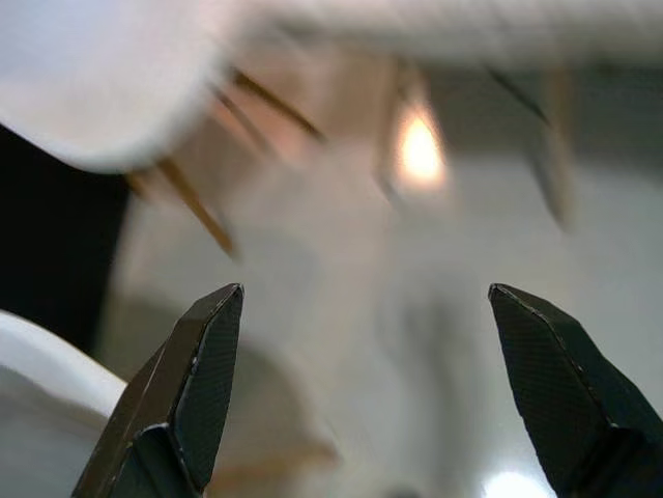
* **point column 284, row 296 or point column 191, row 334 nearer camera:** point column 191, row 334
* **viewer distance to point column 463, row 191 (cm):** 94.7
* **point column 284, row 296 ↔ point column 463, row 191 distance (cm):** 46.9
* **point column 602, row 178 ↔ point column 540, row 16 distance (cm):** 64.2
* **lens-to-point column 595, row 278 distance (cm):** 79.7
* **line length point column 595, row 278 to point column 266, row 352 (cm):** 67.0
